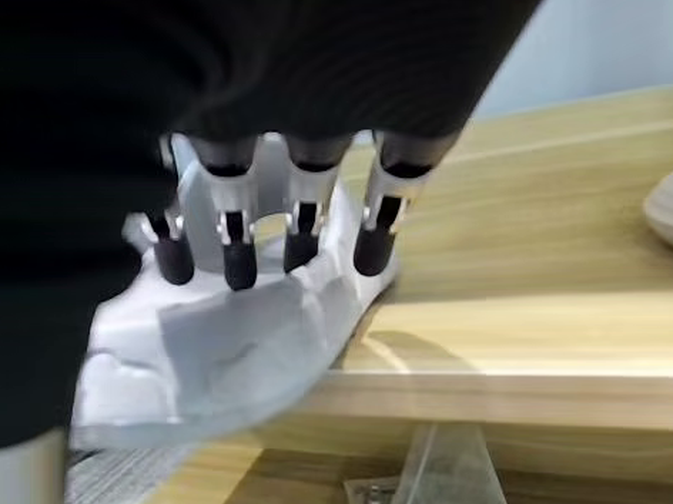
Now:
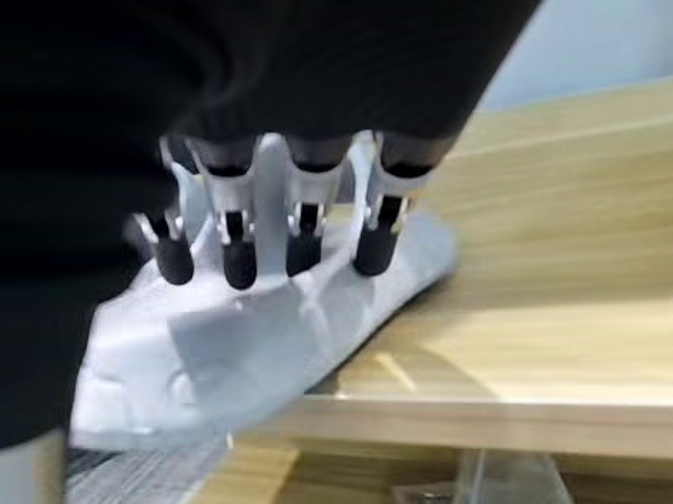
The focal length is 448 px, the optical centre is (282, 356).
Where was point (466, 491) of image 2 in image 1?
[409, 483]
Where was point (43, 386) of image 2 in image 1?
on the gripper
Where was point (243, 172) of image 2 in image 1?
on the gripper
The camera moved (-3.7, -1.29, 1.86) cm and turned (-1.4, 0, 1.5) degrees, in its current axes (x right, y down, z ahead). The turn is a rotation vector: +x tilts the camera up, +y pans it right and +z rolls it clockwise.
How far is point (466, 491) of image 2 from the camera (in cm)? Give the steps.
In image 1: (409, 483)
Lens distortion: small
Without the rotation = (409, 483) rotated by (1.4, 0, -1.5) degrees = (411, 468)
Disparity in x = 411 - 466 = -55 px
Pixels from centre = 411 - 282 = 129 px
Depth = (focal length * move right - pixels from centre * move ahead) / disparity = (448 * (-3.7) - 129 * 1.86) / (-55) = (-1657.6 - 239.94) / (-55) = -1897.54 / (-55) = 34.5 cm
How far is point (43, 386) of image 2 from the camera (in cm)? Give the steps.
In image 1: it moves with the camera, so can't triangulate
Depth by eye ~ 6.3 cm
